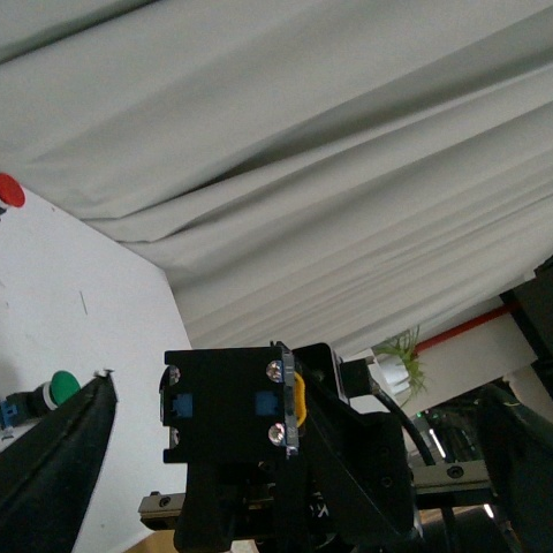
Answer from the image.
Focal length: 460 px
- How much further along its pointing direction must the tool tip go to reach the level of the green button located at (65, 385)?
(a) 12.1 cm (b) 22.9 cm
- (b) 22.9 cm
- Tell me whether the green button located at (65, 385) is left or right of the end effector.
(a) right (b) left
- (b) left
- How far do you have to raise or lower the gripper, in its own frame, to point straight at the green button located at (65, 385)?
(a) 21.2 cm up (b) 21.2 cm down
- (b) 21.2 cm down
